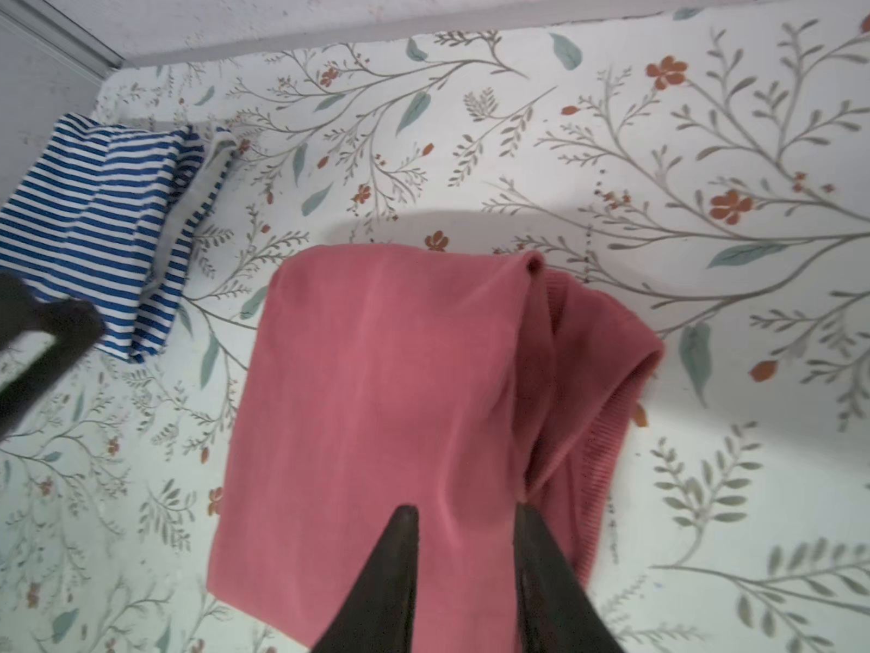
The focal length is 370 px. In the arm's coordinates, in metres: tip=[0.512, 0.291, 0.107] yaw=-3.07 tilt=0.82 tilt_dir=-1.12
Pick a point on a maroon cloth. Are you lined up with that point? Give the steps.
Maroon cloth: at (446, 379)
Spot straight below the gripper: (519, 497)
Offset right in the picture ≈ -0.021 m
Offset up in the picture ≈ 0.041 m
Picture right, in the arm's axes = (cos(yaw), sin(yaw)) = (cos(-3.07), sin(-3.07)) = (-0.997, -0.072)
Picture up, in the arm's axes = (-sin(yaw), cos(yaw)) = (0.072, -0.997)
Move = offset right × picture right + offset up × picture up = -0.021 × (-0.997, -0.072) + 0.041 × (0.072, -0.997) = (0.024, -0.039) m
Target = tip + move = (0.512, 0.291) + (0.024, -0.039) = (0.536, 0.252) m
Distance to move = √(0.024² + (-0.039)²) = 0.046 m
Lined up (within 0.02 m)? 0.046 ≥ 0.02, so no
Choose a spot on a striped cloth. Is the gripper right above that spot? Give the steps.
Striped cloth: at (102, 214)
Spot straight below the gripper: (519, 497)
Offset right in the picture ≈ -0.350 m
Offset up in the picture ≈ 0.186 m
Picture right, in the arm's axes = (cos(yaw), sin(yaw)) = (cos(-3.07), sin(-3.07)) = (-0.997, -0.072)
Picture up, in the arm's axes = (-sin(yaw), cos(yaw)) = (0.072, -0.997)
Move = offset right × picture right + offset up × picture up = -0.350 × (-0.997, -0.072) + 0.186 × (0.072, -0.997) = (0.362, -0.160) m
Target = tip + move = (0.512, 0.291) + (0.362, -0.160) = (0.874, 0.131) m
Distance to move = √(0.362² + (-0.160)²) = 0.396 m
Lined up (within 0.02 m)? 0.396 ≥ 0.02, so no
